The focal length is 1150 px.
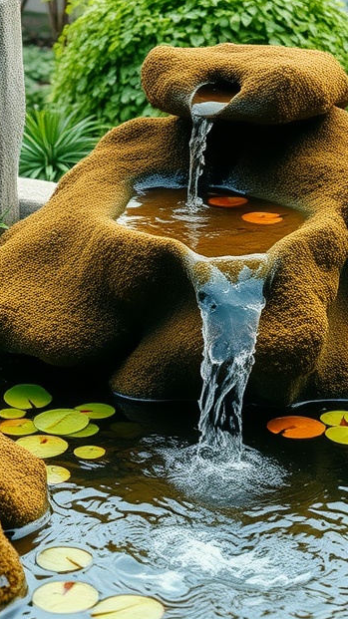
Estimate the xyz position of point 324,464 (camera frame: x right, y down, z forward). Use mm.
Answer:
(454, 466, 3496)

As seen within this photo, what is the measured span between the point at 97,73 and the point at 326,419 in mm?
2538

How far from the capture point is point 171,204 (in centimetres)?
422

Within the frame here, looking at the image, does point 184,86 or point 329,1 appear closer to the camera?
point 184,86

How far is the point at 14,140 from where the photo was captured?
4.70 metres

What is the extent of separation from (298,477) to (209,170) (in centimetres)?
143

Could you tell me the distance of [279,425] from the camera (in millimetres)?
3740

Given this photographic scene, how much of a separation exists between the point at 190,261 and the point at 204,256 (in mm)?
111

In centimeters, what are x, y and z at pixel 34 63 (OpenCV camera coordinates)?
(-109, -192, 898)

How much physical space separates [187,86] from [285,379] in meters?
1.20

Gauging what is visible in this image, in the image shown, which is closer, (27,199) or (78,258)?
(78,258)

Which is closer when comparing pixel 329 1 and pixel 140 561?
pixel 140 561

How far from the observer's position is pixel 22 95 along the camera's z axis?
4.74 m

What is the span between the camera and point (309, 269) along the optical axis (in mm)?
3637

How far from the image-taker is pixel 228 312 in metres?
3.55

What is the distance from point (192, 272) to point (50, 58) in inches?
238

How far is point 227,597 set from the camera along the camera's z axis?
9.10 ft

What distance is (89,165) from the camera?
14.6ft

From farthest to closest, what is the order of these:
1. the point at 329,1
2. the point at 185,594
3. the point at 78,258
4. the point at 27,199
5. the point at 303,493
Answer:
the point at 329,1
the point at 27,199
the point at 78,258
the point at 303,493
the point at 185,594

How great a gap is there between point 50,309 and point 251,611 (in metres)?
1.55

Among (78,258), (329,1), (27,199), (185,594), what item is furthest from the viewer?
(329,1)

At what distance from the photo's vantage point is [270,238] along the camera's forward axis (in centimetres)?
385

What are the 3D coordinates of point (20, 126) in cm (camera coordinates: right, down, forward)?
(-63, -75, 473)
